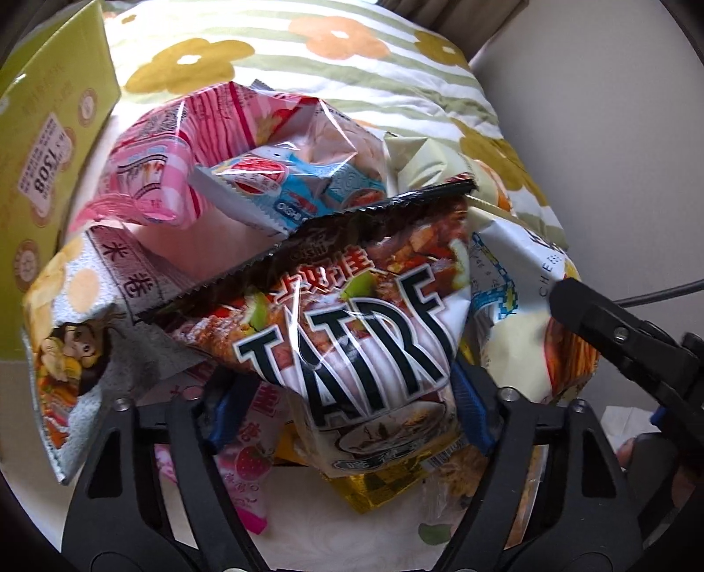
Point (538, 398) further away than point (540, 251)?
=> No.
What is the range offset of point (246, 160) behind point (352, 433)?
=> 2.3 cm.
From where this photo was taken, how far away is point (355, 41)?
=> 52.9 cm.
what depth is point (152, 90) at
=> 33.0 cm.
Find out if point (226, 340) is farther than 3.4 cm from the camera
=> Yes.
